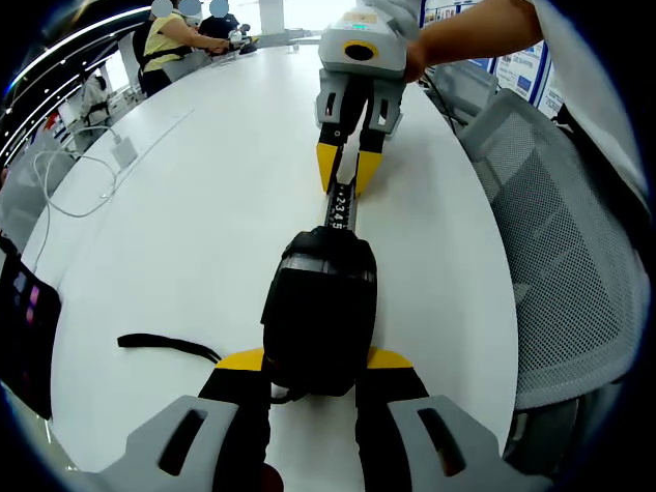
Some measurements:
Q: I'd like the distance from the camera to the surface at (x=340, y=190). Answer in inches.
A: 8.5
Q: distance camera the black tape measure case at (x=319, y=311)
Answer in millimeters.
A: 73
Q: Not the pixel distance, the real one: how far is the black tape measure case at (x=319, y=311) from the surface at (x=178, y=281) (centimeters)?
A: 16.8
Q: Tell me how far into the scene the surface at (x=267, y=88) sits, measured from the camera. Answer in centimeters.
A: 43.9
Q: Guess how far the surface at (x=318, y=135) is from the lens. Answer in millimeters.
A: 293
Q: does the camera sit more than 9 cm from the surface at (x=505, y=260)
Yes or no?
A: Yes.
